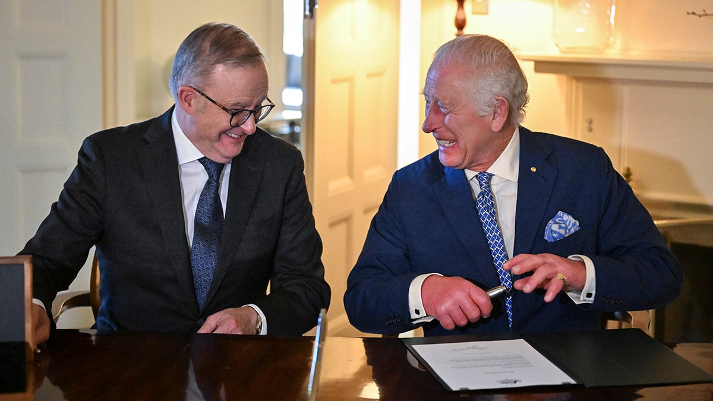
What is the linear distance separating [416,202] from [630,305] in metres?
0.56

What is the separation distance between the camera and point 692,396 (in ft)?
4.26

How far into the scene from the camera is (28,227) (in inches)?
127

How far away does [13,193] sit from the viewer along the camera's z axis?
10.5 ft

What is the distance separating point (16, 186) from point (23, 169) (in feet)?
0.24

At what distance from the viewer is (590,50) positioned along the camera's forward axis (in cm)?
345

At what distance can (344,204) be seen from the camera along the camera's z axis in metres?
3.65

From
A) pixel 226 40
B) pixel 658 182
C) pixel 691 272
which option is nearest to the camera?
pixel 226 40

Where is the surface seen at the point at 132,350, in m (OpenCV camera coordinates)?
(-0.42, 0.28, 1.50)

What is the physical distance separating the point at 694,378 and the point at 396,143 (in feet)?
9.03

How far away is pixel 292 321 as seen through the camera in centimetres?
194

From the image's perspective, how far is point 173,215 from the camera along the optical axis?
6.44 feet

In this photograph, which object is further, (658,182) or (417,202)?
(658,182)

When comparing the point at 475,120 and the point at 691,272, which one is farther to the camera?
the point at 691,272

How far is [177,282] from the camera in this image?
197cm

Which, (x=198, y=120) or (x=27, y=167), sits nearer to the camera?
(x=198, y=120)

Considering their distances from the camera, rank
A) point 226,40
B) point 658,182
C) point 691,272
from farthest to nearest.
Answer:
point 658,182 → point 691,272 → point 226,40

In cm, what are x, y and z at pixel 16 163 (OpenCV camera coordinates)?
(-136, -15, 320)

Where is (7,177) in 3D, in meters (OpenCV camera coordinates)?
(-1.39, -0.09, 3.21)

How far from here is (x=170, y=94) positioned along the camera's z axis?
3471 millimetres

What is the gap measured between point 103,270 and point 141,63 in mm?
1449

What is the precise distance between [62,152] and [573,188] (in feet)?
6.91

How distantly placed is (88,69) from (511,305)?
204cm
